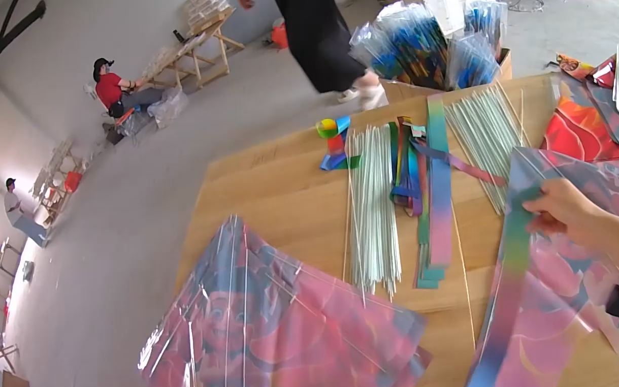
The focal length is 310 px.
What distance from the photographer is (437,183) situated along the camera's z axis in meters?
0.61

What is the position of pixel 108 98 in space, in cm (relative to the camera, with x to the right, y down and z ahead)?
(-187.6, -85.7, 233.4)

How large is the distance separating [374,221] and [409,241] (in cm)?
9.1

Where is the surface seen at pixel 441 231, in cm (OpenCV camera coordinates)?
(24.6, 7.1, 55.0)

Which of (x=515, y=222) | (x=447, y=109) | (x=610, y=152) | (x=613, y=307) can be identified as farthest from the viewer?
(x=447, y=109)

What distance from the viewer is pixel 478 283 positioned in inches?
18.22

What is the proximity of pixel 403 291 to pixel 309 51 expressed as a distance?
3.783 ft

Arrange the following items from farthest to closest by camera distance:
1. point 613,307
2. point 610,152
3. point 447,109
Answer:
point 447,109
point 610,152
point 613,307

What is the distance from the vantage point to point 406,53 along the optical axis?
37.82 inches

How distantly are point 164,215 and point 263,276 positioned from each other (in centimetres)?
163.0

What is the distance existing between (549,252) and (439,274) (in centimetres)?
20.8

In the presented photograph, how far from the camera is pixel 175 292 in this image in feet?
2.62

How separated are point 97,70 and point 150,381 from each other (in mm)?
2570

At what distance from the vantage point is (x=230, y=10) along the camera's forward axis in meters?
2.69

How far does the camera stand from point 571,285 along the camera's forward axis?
368mm

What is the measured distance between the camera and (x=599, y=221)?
233 mm

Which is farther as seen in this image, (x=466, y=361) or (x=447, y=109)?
(x=447, y=109)

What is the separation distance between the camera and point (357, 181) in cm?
71.7

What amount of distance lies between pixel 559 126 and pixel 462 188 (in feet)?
0.95

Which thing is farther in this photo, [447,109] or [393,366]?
[447,109]

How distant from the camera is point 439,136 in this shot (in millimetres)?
675

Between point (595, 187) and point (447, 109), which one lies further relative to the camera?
point (447, 109)

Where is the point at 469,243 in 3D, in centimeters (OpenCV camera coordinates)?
(28.8, 9.1, 51.2)
